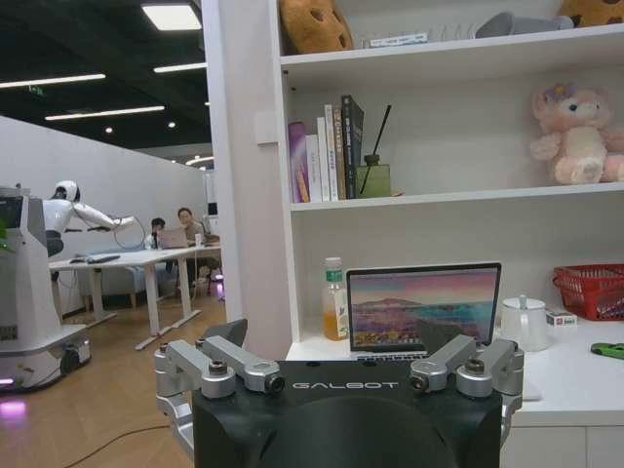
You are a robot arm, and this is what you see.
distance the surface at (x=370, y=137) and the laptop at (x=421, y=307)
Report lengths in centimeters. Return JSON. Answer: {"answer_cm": 56.4}
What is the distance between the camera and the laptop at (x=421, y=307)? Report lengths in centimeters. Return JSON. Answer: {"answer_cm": 77.9}
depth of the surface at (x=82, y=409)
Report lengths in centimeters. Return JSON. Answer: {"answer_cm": 224.1}
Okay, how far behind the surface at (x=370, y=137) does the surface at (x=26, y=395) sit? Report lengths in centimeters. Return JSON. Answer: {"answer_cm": 133.4}
